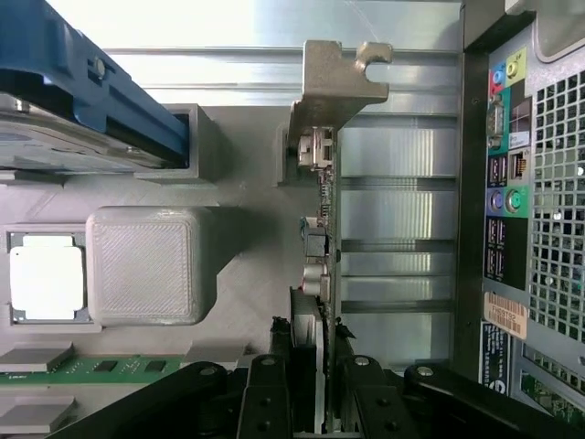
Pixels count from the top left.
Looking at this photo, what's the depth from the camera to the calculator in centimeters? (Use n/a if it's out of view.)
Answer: n/a
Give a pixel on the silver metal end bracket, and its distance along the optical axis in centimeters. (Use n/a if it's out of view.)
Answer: (338, 82), 10.0 centimetres
